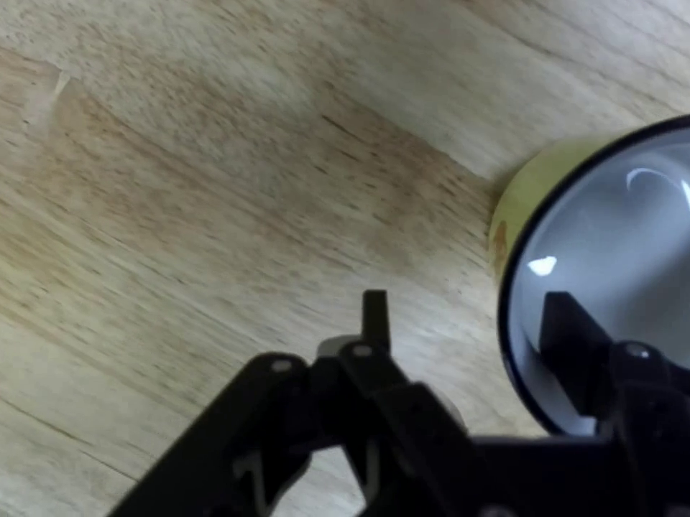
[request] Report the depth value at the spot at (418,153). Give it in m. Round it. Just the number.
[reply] 0.21
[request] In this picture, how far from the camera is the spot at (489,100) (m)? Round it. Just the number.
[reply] 0.21
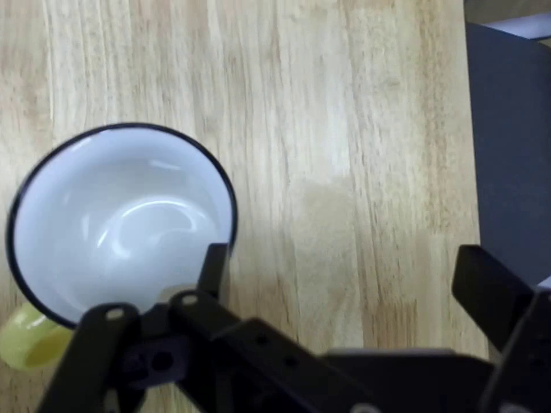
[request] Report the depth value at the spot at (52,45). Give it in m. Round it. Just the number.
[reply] 0.25
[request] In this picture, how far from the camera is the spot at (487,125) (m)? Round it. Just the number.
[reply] 0.69
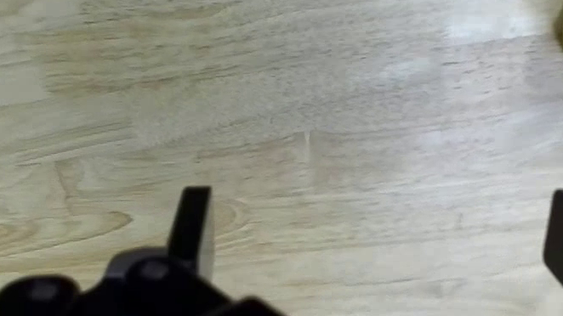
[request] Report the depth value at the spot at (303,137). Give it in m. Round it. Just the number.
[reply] 0.46
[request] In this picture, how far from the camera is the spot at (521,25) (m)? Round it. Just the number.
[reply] 0.41
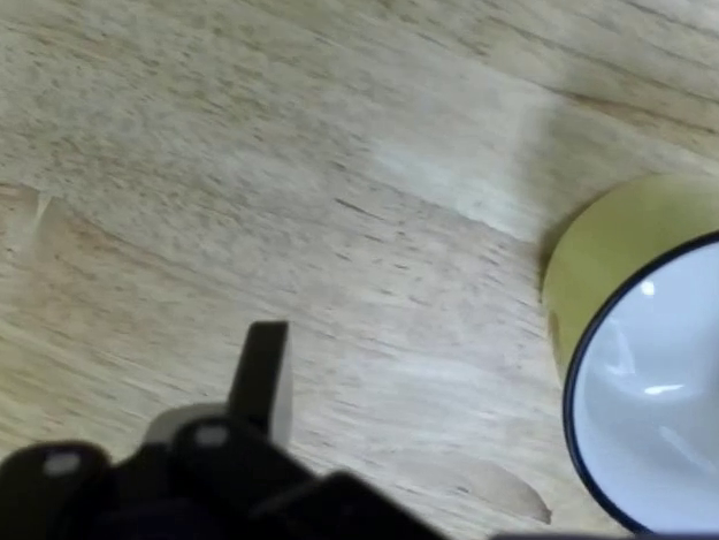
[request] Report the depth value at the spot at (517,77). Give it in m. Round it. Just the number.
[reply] 0.28
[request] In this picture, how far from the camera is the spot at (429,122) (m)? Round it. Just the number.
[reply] 0.29
